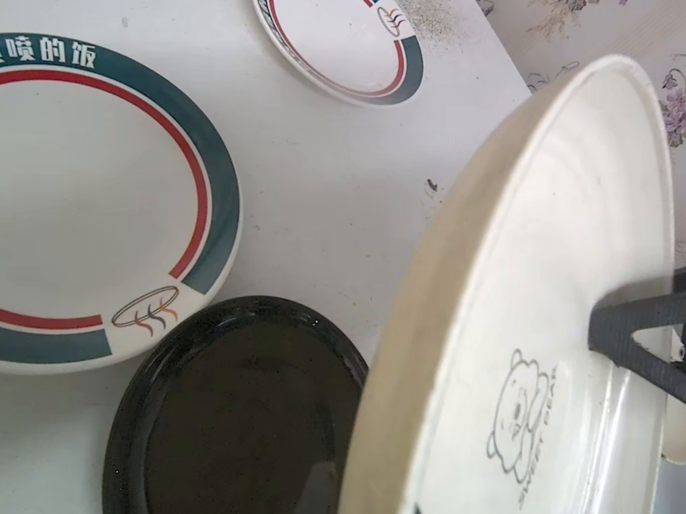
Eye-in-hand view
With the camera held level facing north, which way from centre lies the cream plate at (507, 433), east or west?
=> east
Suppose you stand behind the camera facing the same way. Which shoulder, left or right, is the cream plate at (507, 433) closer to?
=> right
